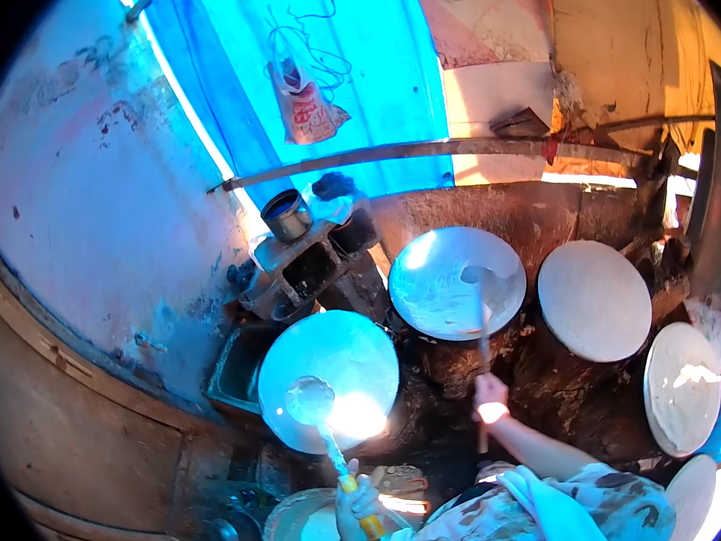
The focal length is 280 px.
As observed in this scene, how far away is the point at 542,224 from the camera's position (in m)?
0.878

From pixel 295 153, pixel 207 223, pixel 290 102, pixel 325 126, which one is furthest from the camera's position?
pixel 207 223

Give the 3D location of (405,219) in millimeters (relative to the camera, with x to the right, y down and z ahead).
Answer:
(176, -201, 1073)

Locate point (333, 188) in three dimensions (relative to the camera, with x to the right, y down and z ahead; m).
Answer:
(-0.088, -0.258, 0.846)

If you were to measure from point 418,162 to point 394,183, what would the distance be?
139mm

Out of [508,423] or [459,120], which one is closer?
[508,423]

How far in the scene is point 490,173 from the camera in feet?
2.661

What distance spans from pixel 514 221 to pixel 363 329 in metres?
0.704

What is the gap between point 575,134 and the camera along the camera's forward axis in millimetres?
549

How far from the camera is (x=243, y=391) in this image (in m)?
1.034

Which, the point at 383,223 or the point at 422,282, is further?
the point at 383,223

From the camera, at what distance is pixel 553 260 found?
1.990 feet

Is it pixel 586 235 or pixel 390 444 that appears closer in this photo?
pixel 390 444

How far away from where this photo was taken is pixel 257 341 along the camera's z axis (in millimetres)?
1261

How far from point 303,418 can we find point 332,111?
0.798m

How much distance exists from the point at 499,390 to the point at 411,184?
0.751 meters

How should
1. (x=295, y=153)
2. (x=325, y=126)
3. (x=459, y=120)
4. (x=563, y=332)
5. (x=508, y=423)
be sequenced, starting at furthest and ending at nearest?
(x=295, y=153)
(x=325, y=126)
(x=459, y=120)
(x=563, y=332)
(x=508, y=423)

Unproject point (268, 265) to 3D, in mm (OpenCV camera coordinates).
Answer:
(-267, -14, 772)

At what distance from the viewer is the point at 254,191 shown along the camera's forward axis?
116.5 cm

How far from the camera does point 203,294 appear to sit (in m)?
1.012

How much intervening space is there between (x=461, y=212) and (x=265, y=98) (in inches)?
32.33

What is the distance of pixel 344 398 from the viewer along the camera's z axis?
57.3 centimetres

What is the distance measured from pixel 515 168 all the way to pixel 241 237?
1194 mm
